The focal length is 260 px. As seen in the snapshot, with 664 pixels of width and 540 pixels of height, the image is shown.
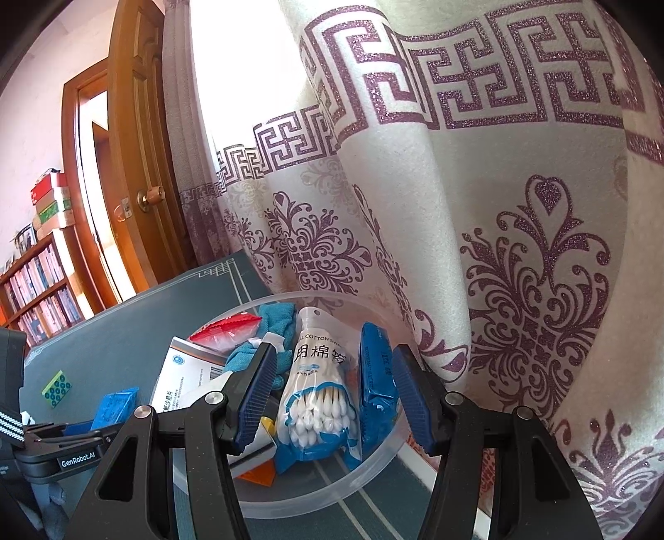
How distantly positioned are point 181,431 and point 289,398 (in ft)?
0.29

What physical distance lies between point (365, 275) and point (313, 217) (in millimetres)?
72

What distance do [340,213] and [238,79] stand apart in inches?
7.84

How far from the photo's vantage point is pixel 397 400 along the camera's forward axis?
0.408ft

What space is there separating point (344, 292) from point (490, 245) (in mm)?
177

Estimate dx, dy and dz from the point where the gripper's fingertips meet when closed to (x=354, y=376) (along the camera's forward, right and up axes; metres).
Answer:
(0.043, 0.014, -0.031)

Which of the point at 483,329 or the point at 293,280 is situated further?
the point at 293,280

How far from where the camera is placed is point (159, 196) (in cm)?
57.1

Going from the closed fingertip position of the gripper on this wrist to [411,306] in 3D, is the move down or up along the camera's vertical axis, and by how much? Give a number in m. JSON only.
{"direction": "up", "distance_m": 0.027}

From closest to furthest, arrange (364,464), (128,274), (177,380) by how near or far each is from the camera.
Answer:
(364,464)
(177,380)
(128,274)

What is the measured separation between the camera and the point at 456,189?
0.10 m

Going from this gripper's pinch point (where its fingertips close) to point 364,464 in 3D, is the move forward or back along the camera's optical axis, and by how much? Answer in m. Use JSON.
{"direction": "back", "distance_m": 0.026}

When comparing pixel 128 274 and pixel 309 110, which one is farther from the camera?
pixel 128 274

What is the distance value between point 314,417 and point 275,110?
0.783ft

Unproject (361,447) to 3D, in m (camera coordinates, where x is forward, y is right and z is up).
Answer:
(0.126, 0.017, -0.097)

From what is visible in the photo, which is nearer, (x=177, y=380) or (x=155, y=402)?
(x=155, y=402)

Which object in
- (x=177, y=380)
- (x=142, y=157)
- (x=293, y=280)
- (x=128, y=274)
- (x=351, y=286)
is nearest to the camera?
(x=177, y=380)

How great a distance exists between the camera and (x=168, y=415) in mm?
67

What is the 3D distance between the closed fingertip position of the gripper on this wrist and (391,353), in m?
0.05

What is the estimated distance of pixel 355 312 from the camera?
246 mm

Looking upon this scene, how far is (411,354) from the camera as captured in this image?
0.347 feet

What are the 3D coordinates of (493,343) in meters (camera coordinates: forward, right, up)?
(0.123, 0.092, -0.035)

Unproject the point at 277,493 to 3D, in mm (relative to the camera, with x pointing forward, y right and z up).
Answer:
(120, -35, -136)

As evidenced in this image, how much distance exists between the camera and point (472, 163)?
0.09m

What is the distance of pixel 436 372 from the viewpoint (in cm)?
10.0

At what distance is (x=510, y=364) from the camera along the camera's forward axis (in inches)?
4.47

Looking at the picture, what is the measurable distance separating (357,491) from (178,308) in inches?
15.48
